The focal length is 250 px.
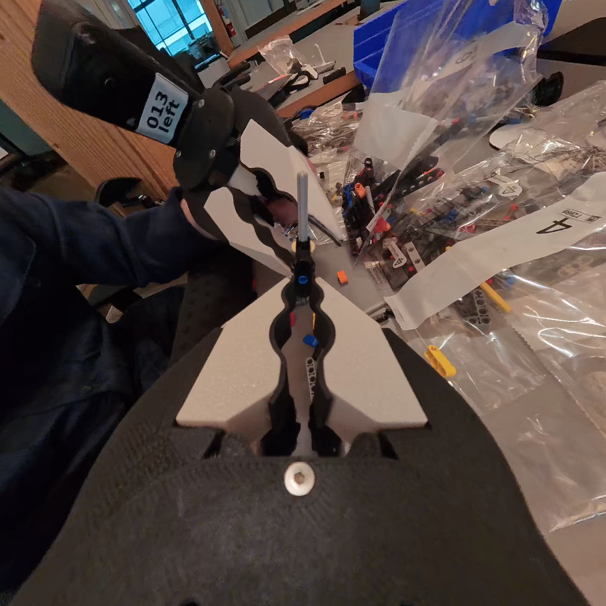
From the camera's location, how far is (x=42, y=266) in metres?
0.30

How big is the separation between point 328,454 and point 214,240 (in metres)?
0.29

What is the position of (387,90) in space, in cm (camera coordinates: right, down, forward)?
(6.6, -16.5, 19.7)

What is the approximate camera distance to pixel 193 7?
424.7cm

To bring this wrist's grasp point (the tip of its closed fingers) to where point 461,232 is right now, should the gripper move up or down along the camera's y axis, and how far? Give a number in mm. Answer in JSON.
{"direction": "up", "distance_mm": 45}

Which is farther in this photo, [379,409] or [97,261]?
[97,261]

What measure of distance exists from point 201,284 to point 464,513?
33.1 centimetres

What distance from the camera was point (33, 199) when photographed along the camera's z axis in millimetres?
309

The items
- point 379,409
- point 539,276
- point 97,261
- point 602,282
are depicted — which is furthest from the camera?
point 97,261

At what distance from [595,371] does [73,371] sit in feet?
1.62

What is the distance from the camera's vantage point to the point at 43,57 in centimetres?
12.5

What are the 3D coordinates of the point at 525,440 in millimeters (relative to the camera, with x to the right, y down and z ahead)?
(125, 78, 144)

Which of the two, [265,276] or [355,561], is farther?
[265,276]

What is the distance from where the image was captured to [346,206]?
0.918 ft

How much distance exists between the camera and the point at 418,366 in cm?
7.9

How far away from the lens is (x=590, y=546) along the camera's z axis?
116 mm

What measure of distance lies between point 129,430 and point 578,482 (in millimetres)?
200

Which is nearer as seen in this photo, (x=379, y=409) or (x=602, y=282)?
(x=379, y=409)

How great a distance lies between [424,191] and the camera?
9.79 inches

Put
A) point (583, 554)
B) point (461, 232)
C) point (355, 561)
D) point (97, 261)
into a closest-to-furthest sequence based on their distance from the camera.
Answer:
point (355, 561)
point (583, 554)
point (461, 232)
point (97, 261)

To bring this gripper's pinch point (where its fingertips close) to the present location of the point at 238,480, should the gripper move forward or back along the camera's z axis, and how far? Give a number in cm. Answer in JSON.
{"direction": "back", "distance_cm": 10.4}

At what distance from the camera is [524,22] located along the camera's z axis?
1.039 feet

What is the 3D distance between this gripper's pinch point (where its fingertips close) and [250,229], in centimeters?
5.0

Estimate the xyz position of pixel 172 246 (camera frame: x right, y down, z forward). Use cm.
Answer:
(-17.7, -7.6, 34.5)

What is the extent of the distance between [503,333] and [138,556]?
0.719 feet

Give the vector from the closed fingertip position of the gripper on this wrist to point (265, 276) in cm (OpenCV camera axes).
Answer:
(-4.7, -1.8, 16.9)

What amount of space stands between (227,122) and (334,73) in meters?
0.63
